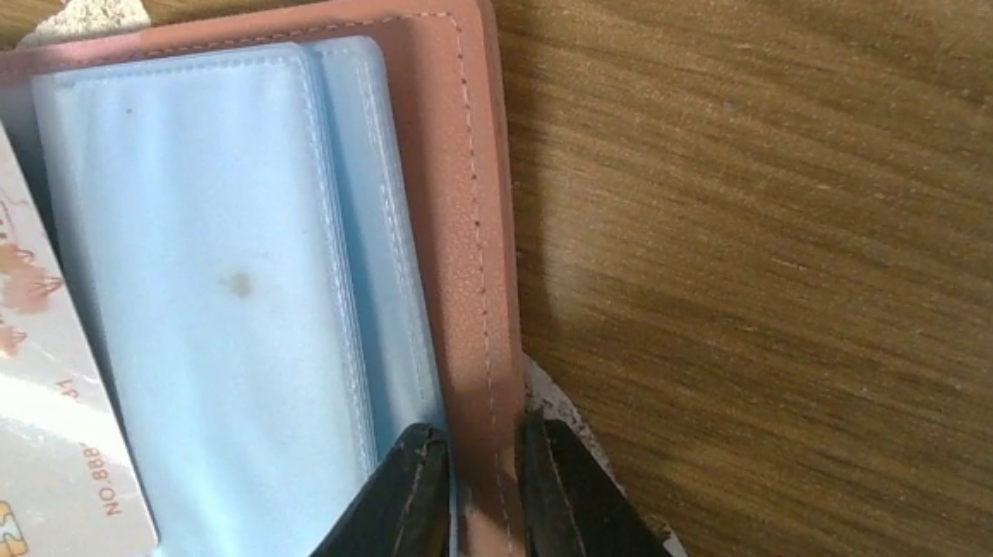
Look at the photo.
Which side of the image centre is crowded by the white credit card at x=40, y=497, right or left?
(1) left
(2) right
1
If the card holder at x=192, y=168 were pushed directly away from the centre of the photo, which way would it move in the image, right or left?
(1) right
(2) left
2
